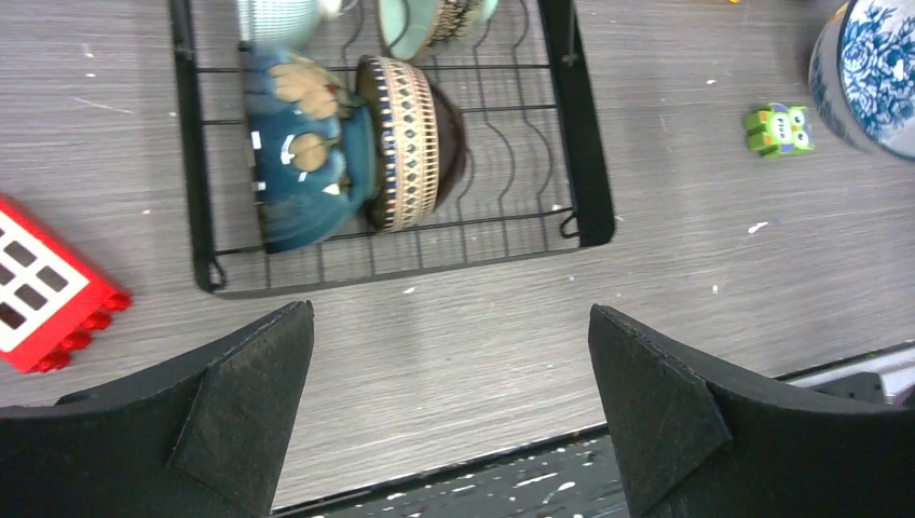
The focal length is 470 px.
Give me the depth of the blue-and-white flowered bowl seen at (x=862, y=64).
[A] 77.0 cm
[B] 27.5 cm
[C] 46.0 cm
[B]
What's the camera's distance to the blue bowl seen at (x=310, y=119)?
[A] 12.9 cm
[B] 7.2 cm
[C] 23.1 cm
[D] 41.4 cm
[C]
Could you work out the distance between the blue-and-white flowered bowl seen at (x=862, y=64) and the blue bowl seen at (x=310, y=119)?
[A] 32.1 cm
[B] 57.8 cm
[A]
Report the depth value at the black dish rack seen at (x=526, y=209).
[A] 83.4 cm
[B] 173.1 cm
[C] 359.1 cm
[D] 40.2 cm
[D]
Could you tell me how long the blue bowl seen at (x=310, y=119) is in the real world?
[A] 9.7 cm
[B] 50.8 cm
[C] 16.9 cm
[D] 29.3 cm
[A]
